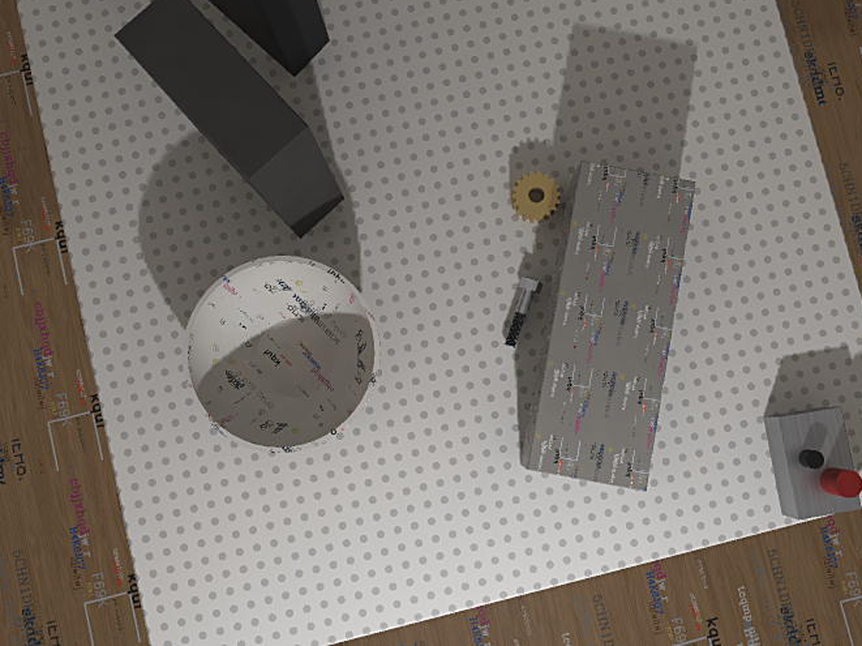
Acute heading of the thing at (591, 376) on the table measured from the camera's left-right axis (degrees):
79
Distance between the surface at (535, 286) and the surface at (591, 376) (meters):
0.096
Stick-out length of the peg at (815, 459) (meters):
0.016
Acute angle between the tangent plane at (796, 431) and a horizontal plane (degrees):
0
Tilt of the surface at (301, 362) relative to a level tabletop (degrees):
0
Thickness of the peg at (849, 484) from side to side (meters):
0.020
